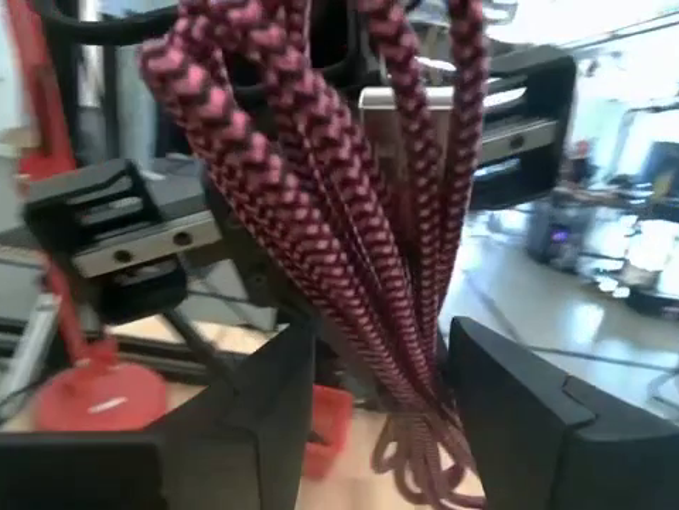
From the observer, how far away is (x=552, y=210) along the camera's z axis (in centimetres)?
479.6

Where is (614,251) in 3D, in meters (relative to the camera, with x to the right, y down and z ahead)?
(2.643, -0.034, 4.355)

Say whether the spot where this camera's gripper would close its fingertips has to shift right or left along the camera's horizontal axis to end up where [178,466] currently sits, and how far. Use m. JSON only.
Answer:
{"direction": "left", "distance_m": 0.024}

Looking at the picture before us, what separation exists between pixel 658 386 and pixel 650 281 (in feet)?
5.514

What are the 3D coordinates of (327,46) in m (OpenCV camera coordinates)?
(-0.004, -0.070, 0.153)

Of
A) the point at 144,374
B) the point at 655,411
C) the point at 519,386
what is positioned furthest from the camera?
the point at 655,411

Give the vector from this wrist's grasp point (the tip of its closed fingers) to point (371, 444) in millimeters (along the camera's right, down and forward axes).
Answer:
(30, 225, 482)

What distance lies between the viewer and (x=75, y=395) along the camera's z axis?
0.530 metres

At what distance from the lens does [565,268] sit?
4715 mm

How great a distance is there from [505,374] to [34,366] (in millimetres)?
631

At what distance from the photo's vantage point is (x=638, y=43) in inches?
169.48

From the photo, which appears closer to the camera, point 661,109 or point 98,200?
point 98,200

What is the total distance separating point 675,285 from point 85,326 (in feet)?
15.810

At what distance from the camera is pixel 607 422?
61mm

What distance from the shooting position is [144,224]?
0.155 metres

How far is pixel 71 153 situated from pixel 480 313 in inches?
128.40

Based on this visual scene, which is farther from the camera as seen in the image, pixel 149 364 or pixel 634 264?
pixel 634 264

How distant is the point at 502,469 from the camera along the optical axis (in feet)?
0.261

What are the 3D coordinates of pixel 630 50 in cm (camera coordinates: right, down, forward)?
(278.2, -195.5, 433.3)

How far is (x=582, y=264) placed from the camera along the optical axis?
4570mm

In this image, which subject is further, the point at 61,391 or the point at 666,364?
the point at 666,364

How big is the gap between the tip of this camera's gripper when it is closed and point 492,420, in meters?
0.033

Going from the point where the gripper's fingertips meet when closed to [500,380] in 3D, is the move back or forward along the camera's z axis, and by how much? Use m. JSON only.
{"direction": "back", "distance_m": 0.029}

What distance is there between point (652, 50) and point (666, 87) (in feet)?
1.224

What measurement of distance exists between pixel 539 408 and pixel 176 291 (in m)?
0.138

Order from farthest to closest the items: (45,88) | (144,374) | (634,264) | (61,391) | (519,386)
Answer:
1. (634,264)
2. (144,374)
3. (61,391)
4. (45,88)
5. (519,386)

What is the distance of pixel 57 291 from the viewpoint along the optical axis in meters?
0.501
